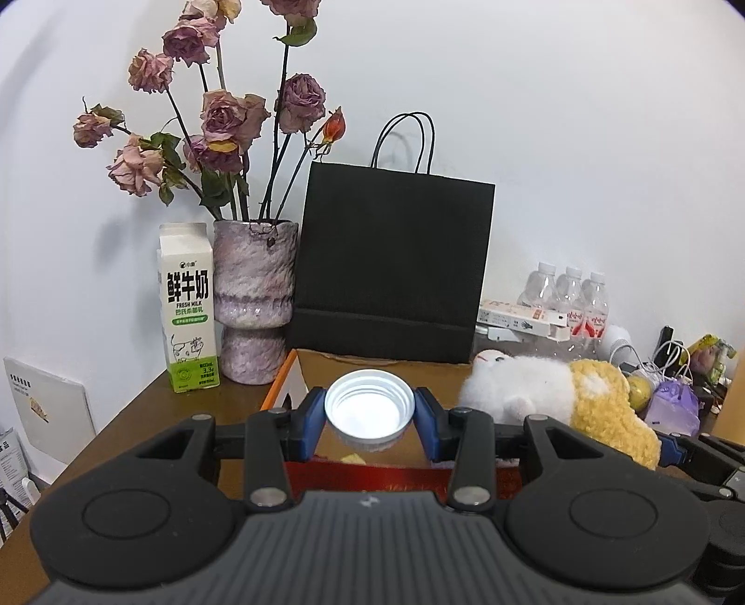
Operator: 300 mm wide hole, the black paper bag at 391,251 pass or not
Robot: Yes
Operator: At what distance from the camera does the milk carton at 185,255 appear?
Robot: Estimated at 396 mm.
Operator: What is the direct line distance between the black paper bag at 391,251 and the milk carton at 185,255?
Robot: Looks like 269 mm.
